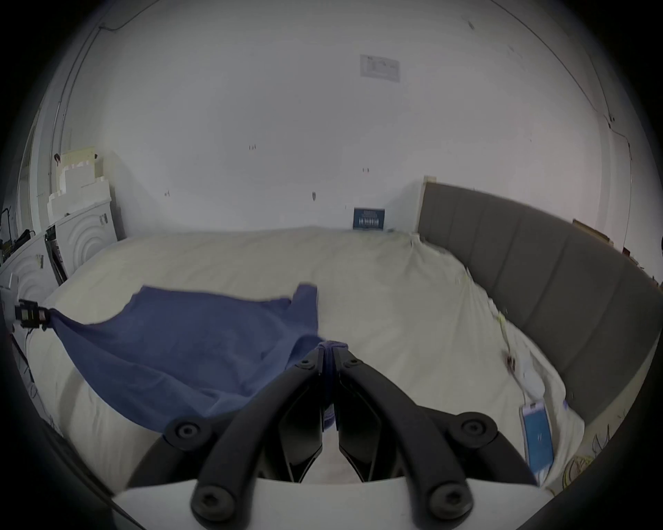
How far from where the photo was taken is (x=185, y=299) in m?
0.417

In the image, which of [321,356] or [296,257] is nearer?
[321,356]

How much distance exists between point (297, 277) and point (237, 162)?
0.810m

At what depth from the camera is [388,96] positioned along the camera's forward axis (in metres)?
0.770

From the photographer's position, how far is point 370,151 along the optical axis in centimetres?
92.2

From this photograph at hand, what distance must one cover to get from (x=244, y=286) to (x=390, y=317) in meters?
0.389

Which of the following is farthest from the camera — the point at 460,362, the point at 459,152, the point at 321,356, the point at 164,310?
the point at 459,152

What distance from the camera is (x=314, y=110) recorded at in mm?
810

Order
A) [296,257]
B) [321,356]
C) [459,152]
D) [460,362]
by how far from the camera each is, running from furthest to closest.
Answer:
[459,152], [296,257], [460,362], [321,356]

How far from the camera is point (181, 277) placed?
524 millimetres

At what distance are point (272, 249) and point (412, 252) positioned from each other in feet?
1.814

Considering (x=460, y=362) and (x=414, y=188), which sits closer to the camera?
(x=460, y=362)

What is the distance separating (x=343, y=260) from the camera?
0.676 meters

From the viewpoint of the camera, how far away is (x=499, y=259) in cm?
42.5

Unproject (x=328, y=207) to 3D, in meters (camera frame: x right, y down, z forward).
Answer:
(-0.017, -0.322, 1.051)

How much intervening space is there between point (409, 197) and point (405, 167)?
18.0 centimetres

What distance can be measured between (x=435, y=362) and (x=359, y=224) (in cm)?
90.0

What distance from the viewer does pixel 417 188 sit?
1.013 meters

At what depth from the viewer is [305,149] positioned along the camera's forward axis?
0.907 meters

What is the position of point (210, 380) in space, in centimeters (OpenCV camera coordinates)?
(-19.8, 18.8, 24.5)

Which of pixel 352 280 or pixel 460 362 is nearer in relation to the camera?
pixel 460 362

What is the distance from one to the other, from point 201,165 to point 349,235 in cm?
96.3

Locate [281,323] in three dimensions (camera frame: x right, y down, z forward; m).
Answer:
(-0.099, 0.114, 0.372)
